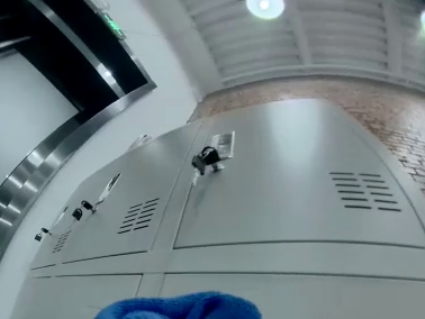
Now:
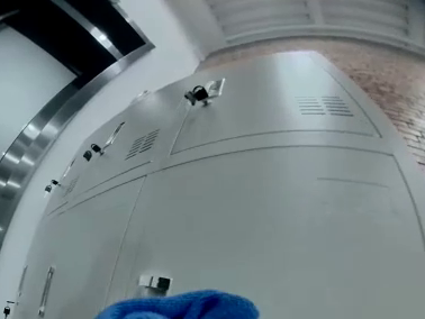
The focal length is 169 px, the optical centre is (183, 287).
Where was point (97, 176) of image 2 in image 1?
[88, 243]
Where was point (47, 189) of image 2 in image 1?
[37, 237]
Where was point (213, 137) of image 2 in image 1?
[229, 234]
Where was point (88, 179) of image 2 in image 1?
[77, 242]
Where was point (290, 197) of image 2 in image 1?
out of view
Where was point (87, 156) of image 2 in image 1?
[77, 215]
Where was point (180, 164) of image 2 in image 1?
[186, 272]
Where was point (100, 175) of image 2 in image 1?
[91, 243]
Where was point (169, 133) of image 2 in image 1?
[170, 208]
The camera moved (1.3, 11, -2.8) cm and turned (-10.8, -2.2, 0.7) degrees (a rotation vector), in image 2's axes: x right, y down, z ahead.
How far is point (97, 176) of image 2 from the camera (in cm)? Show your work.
In image 1: (88, 243)
Lens distortion: too large to triangulate
Depth by eye ~ 31.4 cm
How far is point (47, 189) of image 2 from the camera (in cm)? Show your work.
In image 1: (37, 237)
Lens distortion: too large to triangulate
Depth by eye ~ 47.7 cm
